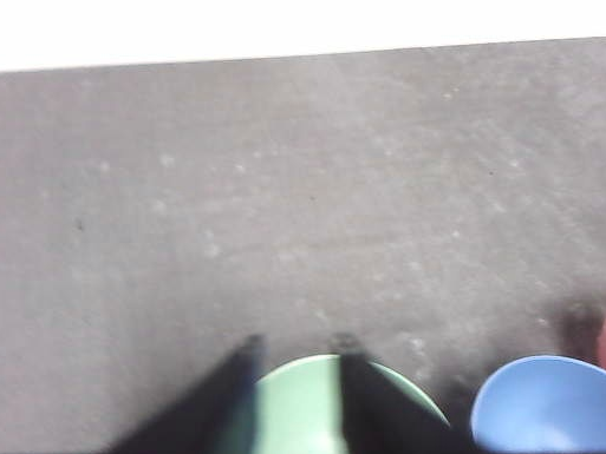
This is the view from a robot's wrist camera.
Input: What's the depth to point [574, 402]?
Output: It's about 406 mm away.
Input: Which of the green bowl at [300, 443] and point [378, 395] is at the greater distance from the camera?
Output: The more distant is the green bowl at [300, 443].
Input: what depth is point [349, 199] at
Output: About 602 mm.
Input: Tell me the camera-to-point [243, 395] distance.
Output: It's about 107 mm away.
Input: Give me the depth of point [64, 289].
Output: 475 mm or so.
